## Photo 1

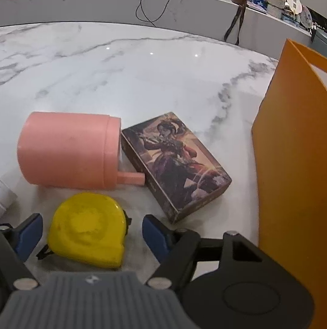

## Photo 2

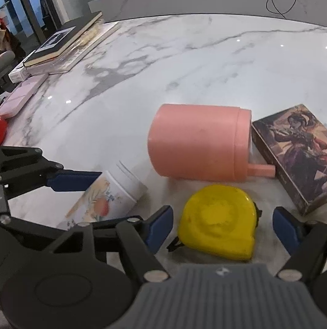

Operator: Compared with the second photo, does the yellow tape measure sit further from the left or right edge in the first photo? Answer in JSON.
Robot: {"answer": "right"}
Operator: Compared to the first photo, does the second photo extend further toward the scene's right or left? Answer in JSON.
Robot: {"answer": "left"}
